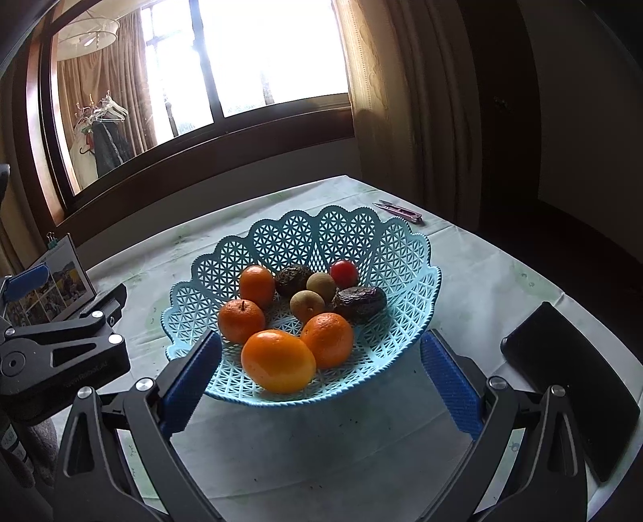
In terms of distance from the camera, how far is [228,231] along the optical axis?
41.3 cm

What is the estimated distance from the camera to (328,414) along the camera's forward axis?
5.43 inches

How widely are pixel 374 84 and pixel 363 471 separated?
3.008 feet

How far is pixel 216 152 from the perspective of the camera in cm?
66.5

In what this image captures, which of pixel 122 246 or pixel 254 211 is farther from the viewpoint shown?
pixel 122 246

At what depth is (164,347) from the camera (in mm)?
210

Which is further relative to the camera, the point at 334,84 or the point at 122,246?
the point at 334,84

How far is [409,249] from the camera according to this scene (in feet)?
0.64

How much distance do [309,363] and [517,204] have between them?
2070mm

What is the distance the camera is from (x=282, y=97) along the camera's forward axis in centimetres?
75.1

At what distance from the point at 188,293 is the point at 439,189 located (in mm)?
890

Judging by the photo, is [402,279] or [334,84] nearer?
[402,279]

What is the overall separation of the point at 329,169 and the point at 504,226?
137.9 cm

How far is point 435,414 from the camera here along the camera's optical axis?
4.71 inches

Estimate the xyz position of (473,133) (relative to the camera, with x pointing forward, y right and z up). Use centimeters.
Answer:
(92.3, 76.9, 64.8)

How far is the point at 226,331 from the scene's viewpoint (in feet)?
0.60

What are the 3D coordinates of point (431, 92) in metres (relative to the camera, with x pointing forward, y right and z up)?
(0.608, 0.370, 0.562)

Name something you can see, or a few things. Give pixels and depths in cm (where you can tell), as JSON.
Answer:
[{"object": "black phone", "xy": [571, 382]}, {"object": "light blue lattice basket", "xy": [362, 237], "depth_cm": 24.7}, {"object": "photo calendar", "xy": [48, 285]}]
